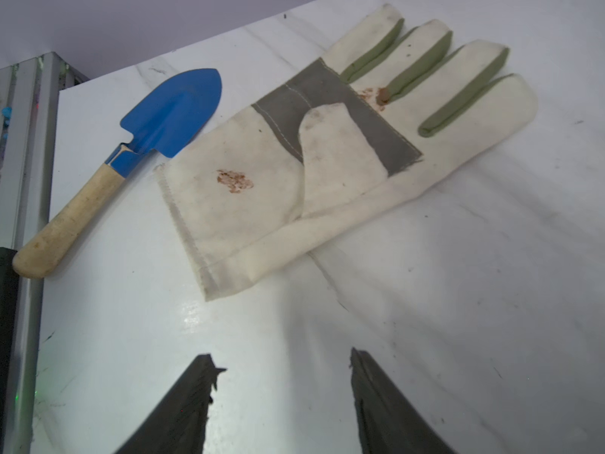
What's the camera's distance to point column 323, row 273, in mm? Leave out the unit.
166
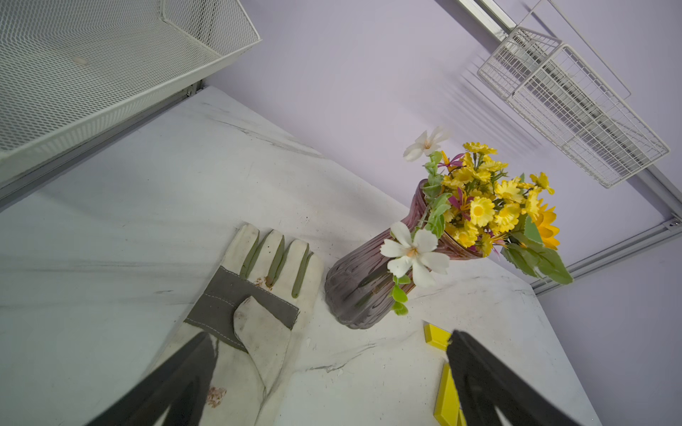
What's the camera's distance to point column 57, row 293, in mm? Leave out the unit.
226
